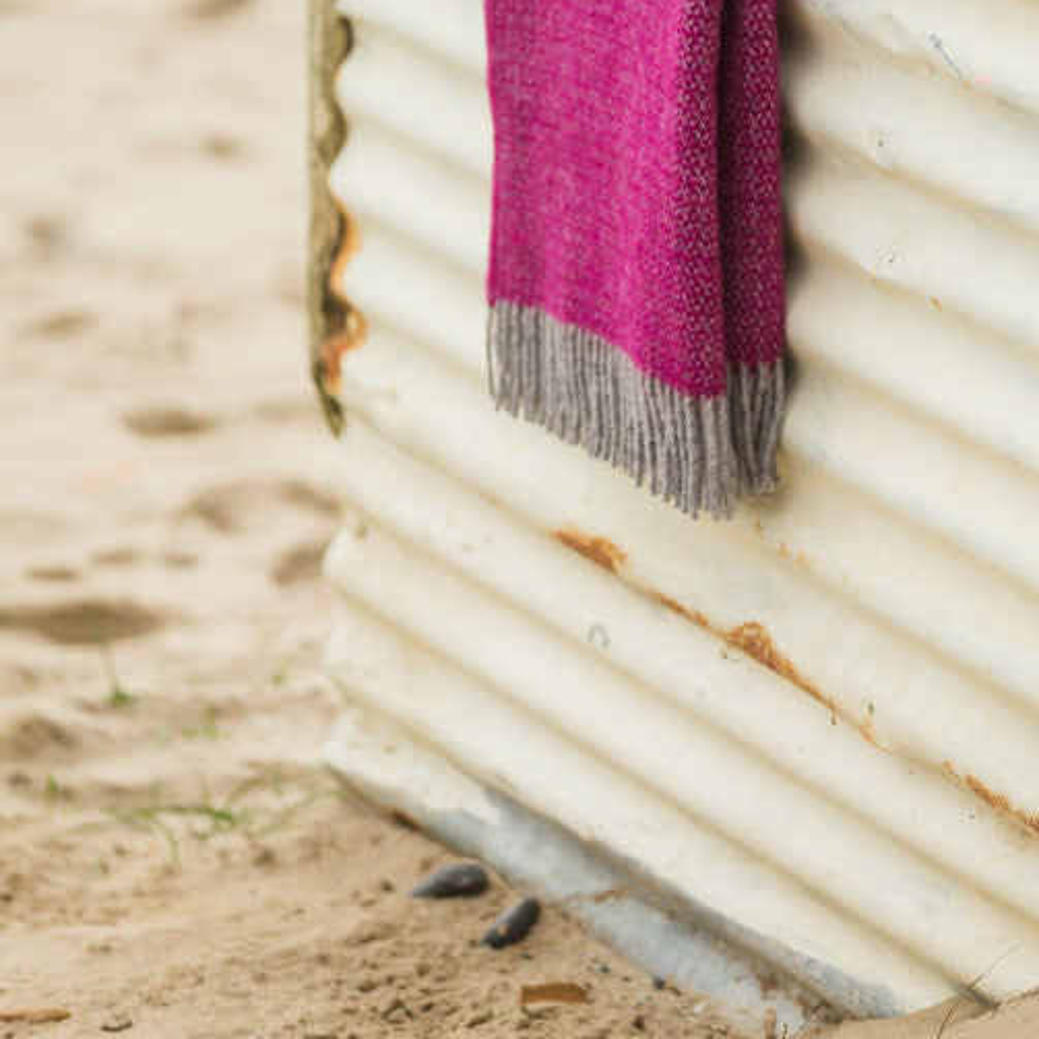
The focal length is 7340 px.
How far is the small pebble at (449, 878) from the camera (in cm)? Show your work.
Edge pixels: (411, 889), (490, 882)
True span ≈ 5.8 cm
Span in pixels = √((490 − 411)² + (889 − 882)²) = 79 px
Distance = focal length × true span / span in pixels = 7340 × 5.8 / 79 = 538.9 cm
